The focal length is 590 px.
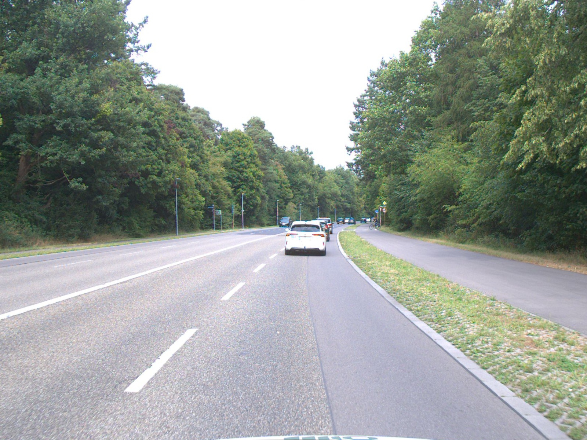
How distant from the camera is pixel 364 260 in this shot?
2183 cm

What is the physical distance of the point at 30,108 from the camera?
39925 millimetres

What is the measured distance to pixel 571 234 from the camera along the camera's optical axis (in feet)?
69.8

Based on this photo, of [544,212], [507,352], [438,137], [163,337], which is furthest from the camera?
[438,137]

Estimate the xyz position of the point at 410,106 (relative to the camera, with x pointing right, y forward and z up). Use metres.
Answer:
(10.65, 53.83, 9.82)

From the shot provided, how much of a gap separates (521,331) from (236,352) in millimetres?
3965

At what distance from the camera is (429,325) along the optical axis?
8663 mm

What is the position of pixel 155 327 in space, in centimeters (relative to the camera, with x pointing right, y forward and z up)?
(-189, 812, -140)

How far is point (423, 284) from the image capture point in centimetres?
1373

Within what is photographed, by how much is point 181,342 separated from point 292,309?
312cm

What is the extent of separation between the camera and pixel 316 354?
261 inches

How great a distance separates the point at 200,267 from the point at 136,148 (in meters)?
24.7

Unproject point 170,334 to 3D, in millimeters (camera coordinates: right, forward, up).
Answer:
(-1570, 7617, -1401)

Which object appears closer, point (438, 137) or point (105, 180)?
point (105, 180)

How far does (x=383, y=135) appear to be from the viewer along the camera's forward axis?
5841 cm

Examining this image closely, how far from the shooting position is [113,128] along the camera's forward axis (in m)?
37.1

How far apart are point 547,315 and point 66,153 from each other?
102 ft

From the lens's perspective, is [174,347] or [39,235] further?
[39,235]

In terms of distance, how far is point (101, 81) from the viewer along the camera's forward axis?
36.5 m

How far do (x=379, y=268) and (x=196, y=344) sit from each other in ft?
37.2

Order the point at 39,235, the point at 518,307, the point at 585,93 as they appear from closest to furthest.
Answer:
the point at 518,307, the point at 585,93, the point at 39,235

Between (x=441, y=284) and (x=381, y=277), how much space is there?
237 centimetres

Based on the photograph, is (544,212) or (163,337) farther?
(544,212)
